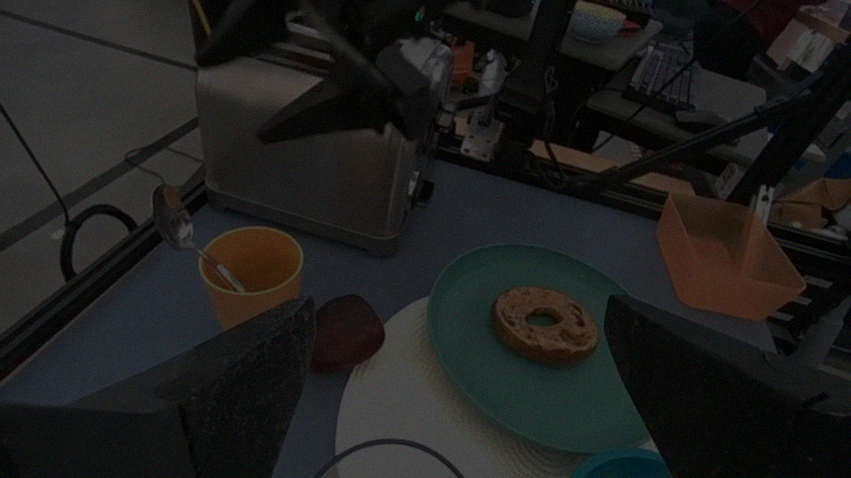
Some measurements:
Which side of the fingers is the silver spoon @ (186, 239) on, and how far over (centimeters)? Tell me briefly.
That's 19.7 cm to the left.

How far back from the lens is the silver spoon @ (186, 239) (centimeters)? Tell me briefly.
Somewhere near 32.9 cm.

